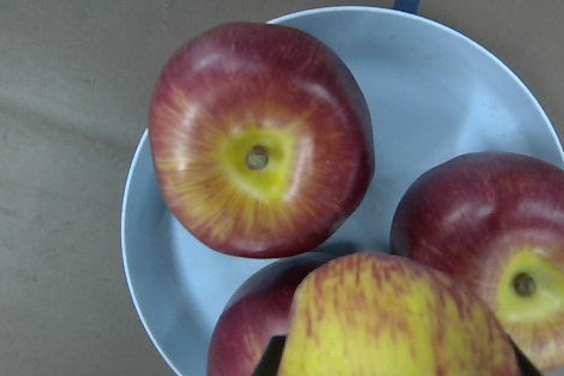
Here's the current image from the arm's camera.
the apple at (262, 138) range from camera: 6.6 in
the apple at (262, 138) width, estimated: 2.7 in
